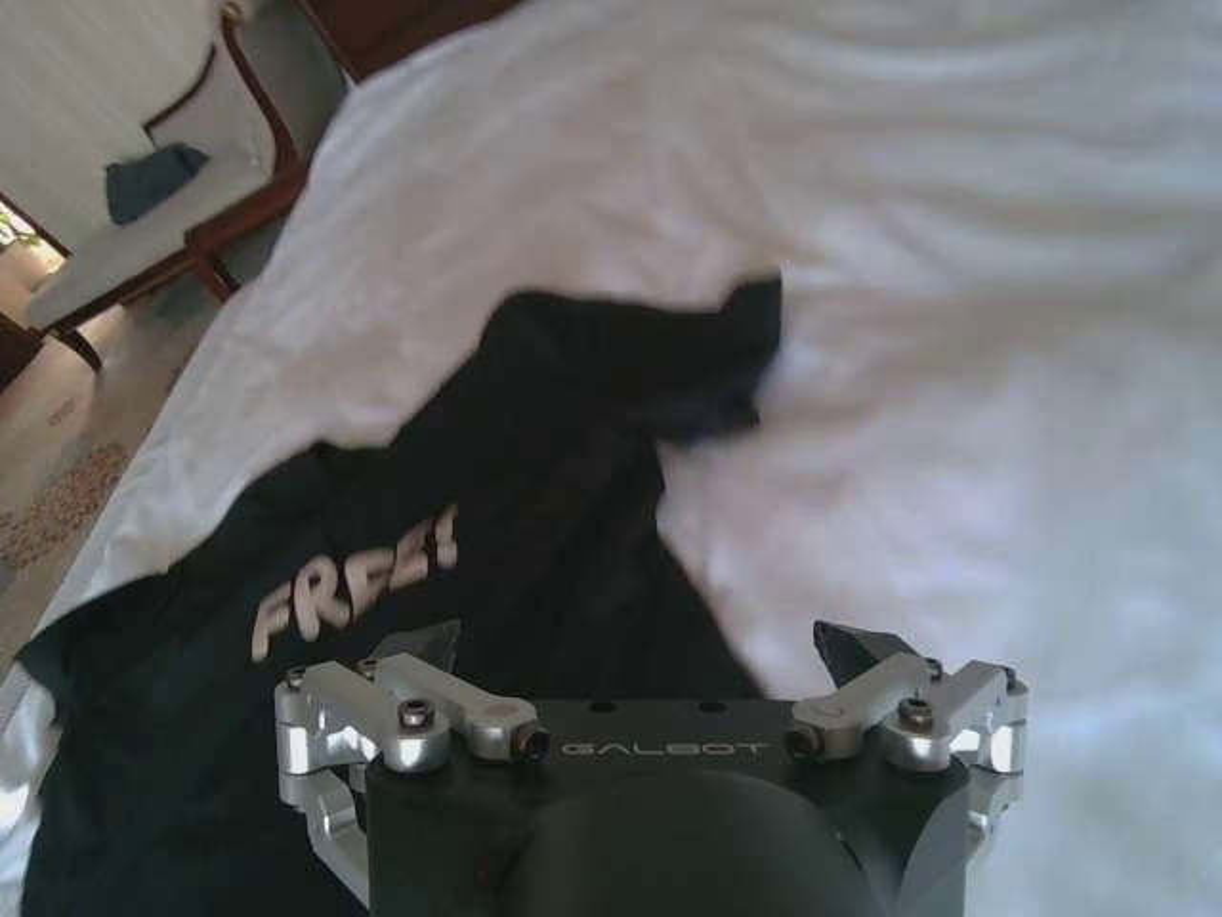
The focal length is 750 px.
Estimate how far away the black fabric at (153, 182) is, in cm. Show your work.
True size ~ 43.0 cm
Edges: (108, 197), (200, 167)
Size in the image = sqrt((200 - 108)**2 + (197 - 167)**2) = 97 px
Distance from the camera = focal length * true size / size in the image = 750 * 43.0 / 97 = 332.5 cm
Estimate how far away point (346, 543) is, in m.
0.563
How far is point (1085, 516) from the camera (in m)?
0.326
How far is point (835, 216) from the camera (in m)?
0.533
